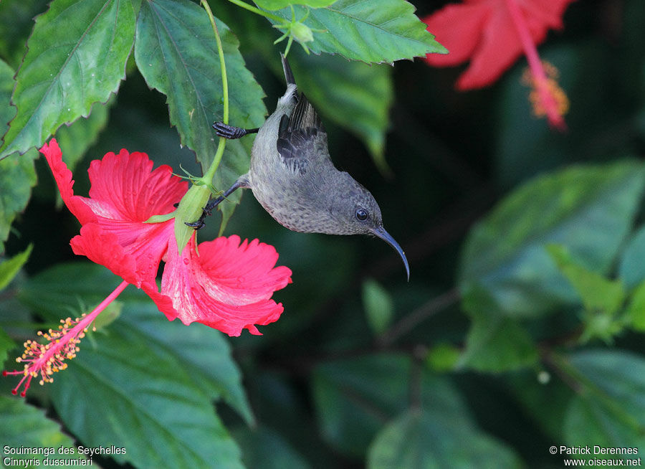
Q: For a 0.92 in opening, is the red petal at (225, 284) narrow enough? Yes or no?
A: no
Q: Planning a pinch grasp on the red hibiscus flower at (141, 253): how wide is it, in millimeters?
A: It measures about 96 mm.
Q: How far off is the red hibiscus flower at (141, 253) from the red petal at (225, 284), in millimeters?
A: Roughly 36 mm.
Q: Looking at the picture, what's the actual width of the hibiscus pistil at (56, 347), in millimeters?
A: Around 16 mm, I'd say.
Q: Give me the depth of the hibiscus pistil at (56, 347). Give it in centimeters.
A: It's about 39.4 cm away.
